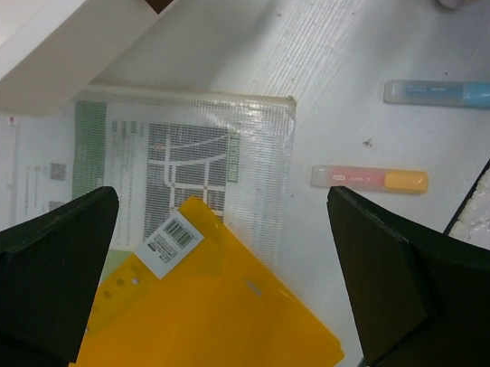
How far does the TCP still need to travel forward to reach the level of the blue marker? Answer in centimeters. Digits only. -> 19.0
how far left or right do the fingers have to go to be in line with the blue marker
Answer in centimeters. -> right: 22.2
